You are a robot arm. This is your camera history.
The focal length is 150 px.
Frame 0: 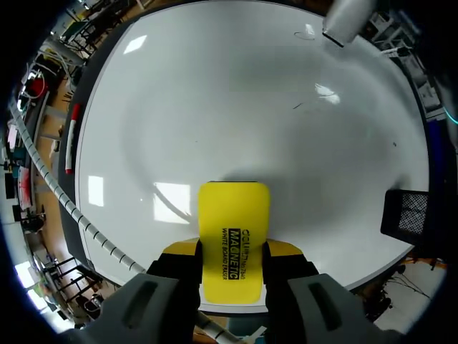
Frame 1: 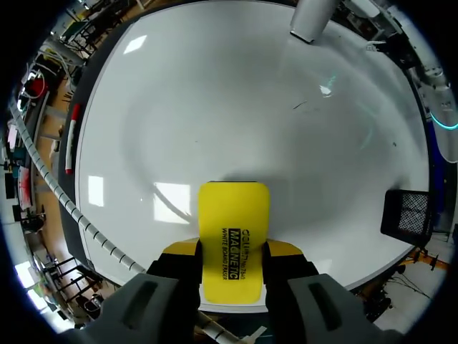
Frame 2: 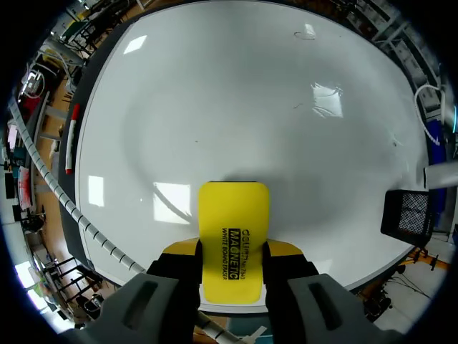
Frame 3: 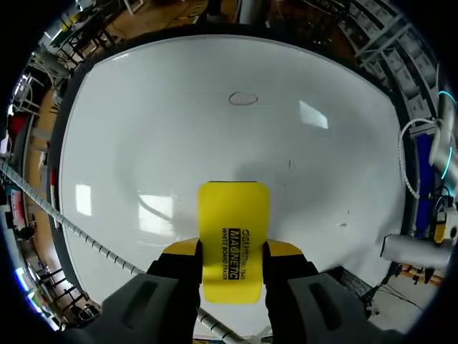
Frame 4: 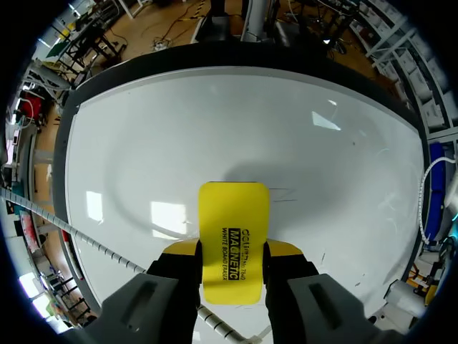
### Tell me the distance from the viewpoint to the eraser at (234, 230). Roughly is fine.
Roughly 9 cm

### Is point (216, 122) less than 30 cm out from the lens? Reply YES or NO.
YES

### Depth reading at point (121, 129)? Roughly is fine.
Roughly 16 cm

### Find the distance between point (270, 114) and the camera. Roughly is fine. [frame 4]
Roughly 15 cm

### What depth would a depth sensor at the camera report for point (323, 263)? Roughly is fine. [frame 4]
Roughly 15 cm

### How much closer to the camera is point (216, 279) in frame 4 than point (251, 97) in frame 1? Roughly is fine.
6 cm

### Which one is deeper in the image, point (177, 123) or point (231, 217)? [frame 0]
Point (177, 123)

